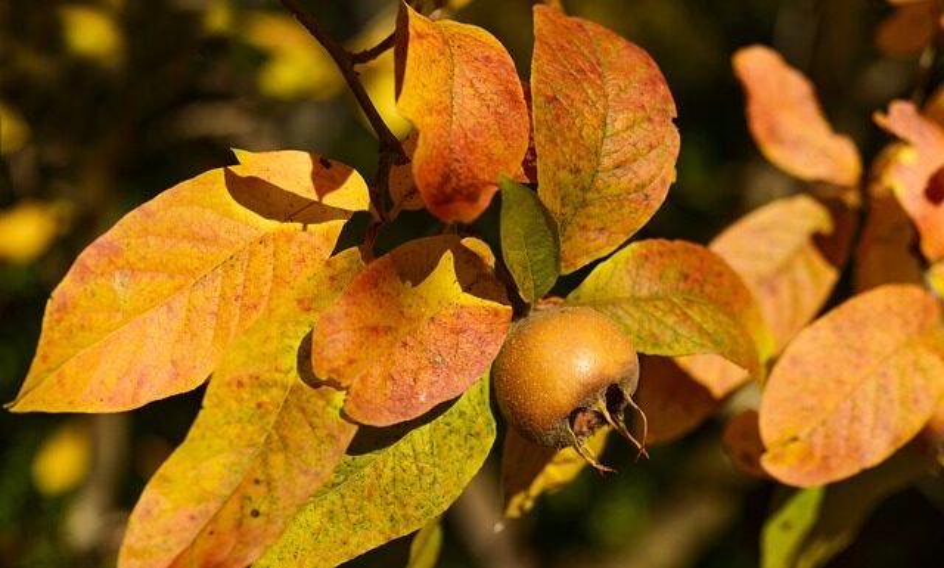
> What is the direct line distance between the red-tinged leaf at 182,282 and the curled leaf at 412,331?
roughly 53mm
> In three-dimensional space, how far apart are the medlar fruit at 567,378 and the green leaf at 679,303?
Somewhere around 46mm.
> the camera and the red-tinged leaf at 182,282 more than 210mm apart? Return a boolean.
true
> Estimate how far from the lens the curled leaf at 412,331 is.
It's 385mm away.
> Can you tell how far the green leaf at 679,303 is from the camera?
About 428mm from the camera.
